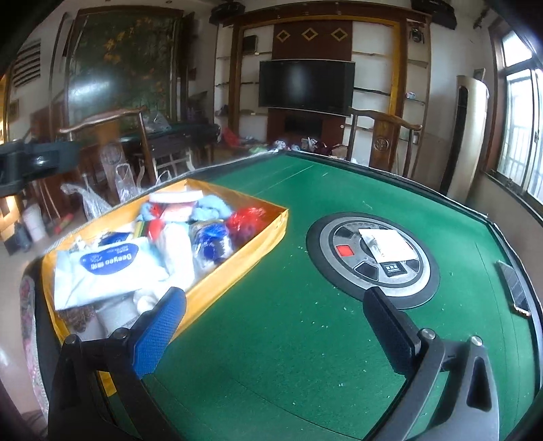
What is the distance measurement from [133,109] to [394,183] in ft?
3.489

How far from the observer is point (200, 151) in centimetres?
251.9

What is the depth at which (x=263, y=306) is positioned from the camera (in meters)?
0.206

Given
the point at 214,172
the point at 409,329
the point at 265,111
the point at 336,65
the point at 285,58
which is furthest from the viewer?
the point at 265,111

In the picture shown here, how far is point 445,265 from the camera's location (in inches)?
10.36

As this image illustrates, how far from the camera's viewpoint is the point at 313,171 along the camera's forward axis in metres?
0.589

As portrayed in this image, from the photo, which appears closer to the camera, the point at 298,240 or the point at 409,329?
the point at 409,329

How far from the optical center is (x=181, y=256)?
0.629 feet

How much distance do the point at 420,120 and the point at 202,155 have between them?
266.1cm

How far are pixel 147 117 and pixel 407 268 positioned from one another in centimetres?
206.7

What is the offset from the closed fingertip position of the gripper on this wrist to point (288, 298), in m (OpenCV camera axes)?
(0.016, 0.038, 0.087)

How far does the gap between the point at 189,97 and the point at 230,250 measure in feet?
12.226

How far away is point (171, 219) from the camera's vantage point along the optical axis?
11.26 inches

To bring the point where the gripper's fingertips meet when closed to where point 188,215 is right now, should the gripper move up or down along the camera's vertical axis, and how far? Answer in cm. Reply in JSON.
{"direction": "up", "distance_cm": 5.7}

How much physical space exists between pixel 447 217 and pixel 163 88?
11.883 feet

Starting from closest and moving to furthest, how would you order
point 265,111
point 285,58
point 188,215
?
point 188,215, point 285,58, point 265,111

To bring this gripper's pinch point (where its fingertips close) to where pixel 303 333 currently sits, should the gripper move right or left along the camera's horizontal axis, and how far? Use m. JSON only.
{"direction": "right", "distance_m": 0.029}

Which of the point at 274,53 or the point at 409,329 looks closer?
the point at 409,329

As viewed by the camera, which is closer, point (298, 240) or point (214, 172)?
point (298, 240)

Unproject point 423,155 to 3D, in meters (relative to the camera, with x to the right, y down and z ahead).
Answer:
(1.579, -0.772, 1.661)

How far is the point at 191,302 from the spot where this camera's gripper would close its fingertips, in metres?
0.087

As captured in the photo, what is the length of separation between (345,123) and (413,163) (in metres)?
0.894

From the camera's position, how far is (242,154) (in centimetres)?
187.6

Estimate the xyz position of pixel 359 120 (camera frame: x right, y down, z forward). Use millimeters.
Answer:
(1000, -1240, 2008)

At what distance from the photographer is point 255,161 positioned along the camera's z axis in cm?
64.0

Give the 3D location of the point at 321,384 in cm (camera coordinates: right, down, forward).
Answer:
(4.2, 13.0, 13.7)

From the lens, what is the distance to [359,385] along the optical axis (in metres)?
0.132
